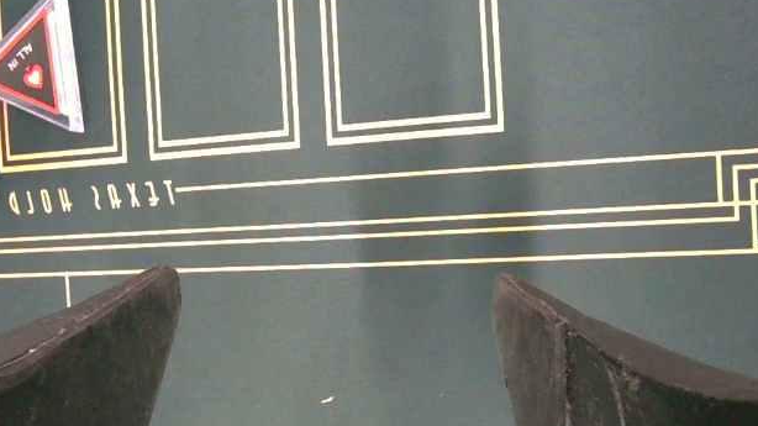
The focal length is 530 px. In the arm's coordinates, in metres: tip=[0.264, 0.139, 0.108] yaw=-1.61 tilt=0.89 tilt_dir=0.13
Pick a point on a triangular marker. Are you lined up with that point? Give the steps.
Triangular marker: pixel (22, 74)
Spot straight below the gripper: (385, 256)
Error right in the picture ≈ -0.183 m
Error up in the picture ≈ 0.091 m
Picture right, in the arm's axes = (cos(yaw), sin(yaw)) = (cos(-1.61), sin(-1.61)) = (-0.039, -0.999)
Picture up, in the arm's axes = (-sin(yaw), cos(yaw)) = (0.999, -0.039)
Move = error right × picture right + error up × picture up = -0.183 × (-0.039, -0.999) + 0.091 × (0.999, -0.039) = (0.098, 0.179) m
Goal = tip + move = (0.264, 0.139) + (0.098, 0.179) = (0.362, 0.318) m
Length of the move = √(0.098² + 0.179²) = 0.204 m
Lined up (within 0.02 m)? 0.204 ≥ 0.02, so no
